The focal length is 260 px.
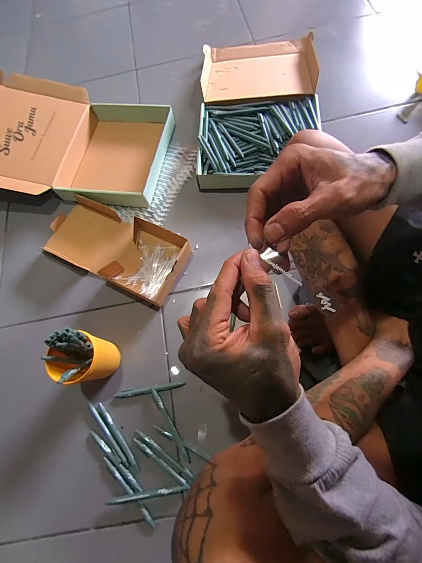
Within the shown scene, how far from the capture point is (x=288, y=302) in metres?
0.56

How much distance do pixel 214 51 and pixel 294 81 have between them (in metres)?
0.29

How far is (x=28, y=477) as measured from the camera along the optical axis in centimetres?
48.5

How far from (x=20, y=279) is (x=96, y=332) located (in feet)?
0.81

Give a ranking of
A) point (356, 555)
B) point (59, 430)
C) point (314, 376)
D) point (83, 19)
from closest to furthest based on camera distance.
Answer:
point (356, 555)
point (314, 376)
point (59, 430)
point (83, 19)

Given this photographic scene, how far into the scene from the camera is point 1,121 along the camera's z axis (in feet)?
2.26

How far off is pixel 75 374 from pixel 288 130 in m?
0.70

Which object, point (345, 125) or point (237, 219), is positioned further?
point (345, 125)

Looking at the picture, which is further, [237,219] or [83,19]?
[83,19]

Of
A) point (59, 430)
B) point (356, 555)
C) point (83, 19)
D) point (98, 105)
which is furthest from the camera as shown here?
point (83, 19)

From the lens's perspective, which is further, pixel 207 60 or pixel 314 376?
pixel 207 60

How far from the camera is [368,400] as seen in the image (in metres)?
0.32

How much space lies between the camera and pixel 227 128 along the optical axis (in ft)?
2.25

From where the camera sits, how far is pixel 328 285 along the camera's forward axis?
428 millimetres

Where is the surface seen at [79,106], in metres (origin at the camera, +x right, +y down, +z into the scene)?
(-0.371, -0.492, 0.732)

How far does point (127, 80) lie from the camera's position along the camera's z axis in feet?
2.67

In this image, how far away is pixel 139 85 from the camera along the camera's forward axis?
81.0cm

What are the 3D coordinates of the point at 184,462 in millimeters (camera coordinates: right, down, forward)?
(-49, 329, 473)

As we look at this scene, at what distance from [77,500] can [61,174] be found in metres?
0.71

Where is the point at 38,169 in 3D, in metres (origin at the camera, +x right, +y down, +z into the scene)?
(-0.442, -0.287, 0.665)

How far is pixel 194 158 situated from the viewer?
2.301 ft

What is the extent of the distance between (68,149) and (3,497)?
2.521 feet

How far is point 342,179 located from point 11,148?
0.82m
